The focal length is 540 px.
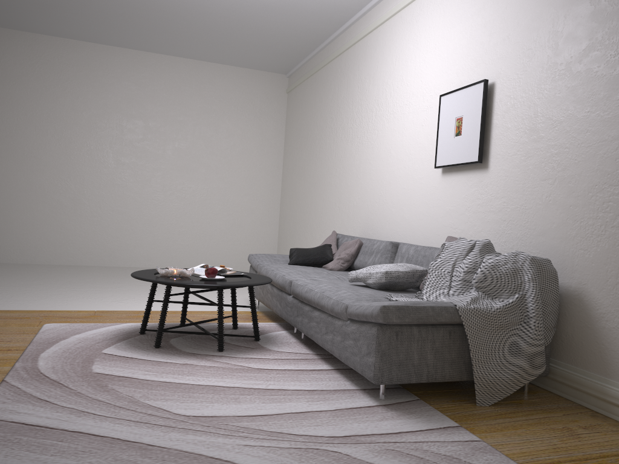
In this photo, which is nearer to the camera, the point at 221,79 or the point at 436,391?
the point at 436,391

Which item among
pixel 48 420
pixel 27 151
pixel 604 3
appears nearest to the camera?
pixel 48 420

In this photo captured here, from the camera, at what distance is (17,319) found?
3931 mm

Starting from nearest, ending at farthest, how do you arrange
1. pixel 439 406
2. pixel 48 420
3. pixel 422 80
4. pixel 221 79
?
pixel 48 420
pixel 439 406
pixel 422 80
pixel 221 79

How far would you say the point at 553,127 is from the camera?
313 centimetres

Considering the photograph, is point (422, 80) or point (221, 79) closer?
point (422, 80)

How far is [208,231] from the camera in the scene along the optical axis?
8.39 meters

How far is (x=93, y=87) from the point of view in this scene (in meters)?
7.72

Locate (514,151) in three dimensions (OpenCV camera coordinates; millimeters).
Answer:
(1180, -518, 3438)

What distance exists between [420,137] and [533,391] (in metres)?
2.36

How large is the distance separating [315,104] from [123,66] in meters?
2.95

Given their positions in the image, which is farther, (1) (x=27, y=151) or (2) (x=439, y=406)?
(1) (x=27, y=151)

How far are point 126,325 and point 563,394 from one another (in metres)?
2.93

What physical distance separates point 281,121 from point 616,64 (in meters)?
6.46

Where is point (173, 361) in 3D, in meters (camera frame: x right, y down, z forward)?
(-0.90, 0.74, 3.07)

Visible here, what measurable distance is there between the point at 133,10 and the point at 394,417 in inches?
230

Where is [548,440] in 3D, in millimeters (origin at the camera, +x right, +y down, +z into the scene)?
(932, 891, 2291)

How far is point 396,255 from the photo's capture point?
4.19 meters

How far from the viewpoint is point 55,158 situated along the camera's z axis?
759cm

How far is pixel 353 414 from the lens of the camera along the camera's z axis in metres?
2.42

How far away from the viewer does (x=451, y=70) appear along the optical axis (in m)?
4.19

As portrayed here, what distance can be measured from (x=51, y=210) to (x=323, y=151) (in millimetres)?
3999

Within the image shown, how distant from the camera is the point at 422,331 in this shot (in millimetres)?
2644
